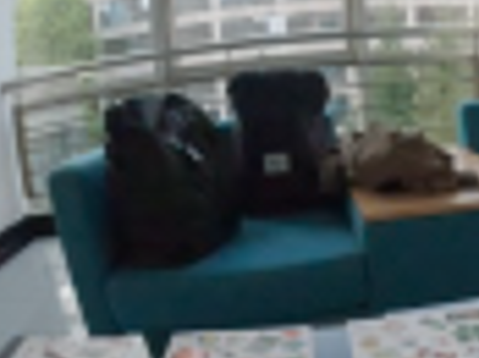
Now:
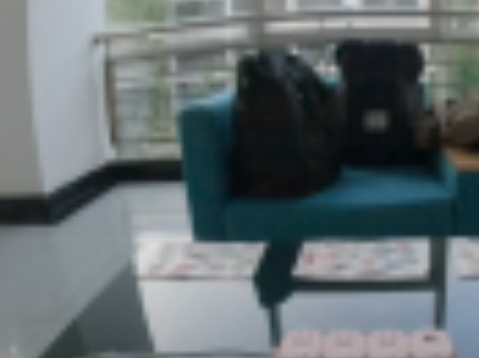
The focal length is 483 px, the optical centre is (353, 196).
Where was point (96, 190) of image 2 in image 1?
[15, 245]
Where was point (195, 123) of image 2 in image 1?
[65, 187]
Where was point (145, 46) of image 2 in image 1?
[59, 90]
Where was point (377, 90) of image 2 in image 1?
[275, 129]
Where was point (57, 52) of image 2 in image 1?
out of view
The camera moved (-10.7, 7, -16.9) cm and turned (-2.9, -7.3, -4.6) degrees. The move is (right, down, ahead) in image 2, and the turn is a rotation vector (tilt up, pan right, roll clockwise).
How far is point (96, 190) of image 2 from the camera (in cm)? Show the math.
Match in image 1: (15, 245)
Lens distortion: too large to triangulate
Estimated depth: about 299.5 cm
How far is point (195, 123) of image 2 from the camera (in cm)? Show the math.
Match in image 1: (65, 187)
Lens distortion: too large to triangulate
Estimated depth: about 116.6 cm
